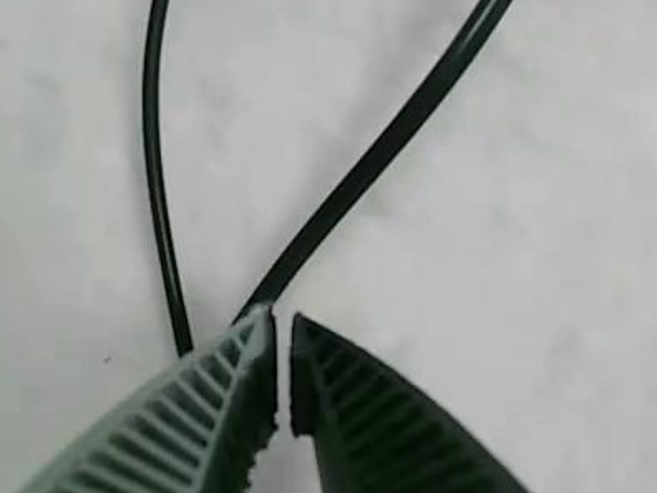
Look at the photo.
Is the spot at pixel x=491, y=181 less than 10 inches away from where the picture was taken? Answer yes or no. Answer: yes
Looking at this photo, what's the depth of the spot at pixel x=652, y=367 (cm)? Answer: Seen from the camera, the spot at pixel x=652, y=367 lies at a depth of 14.8 centimeters.
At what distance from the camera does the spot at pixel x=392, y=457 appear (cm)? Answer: Along the camera's viewing axis, the spot at pixel x=392, y=457 is 10.0 centimeters out.
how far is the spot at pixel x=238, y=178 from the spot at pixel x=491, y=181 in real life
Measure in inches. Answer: The estimated distance from the spot at pixel x=238, y=178 to the spot at pixel x=491, y=181 is 2.2 inches.
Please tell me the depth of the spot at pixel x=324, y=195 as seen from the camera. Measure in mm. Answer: Relative to the camera, the spot at pixel x=324, y=195 sits at a depth of 161 millimeters.
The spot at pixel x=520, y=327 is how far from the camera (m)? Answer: The spot at pixel x=520, y=327 has a depth from the camera of 0.153 meters.
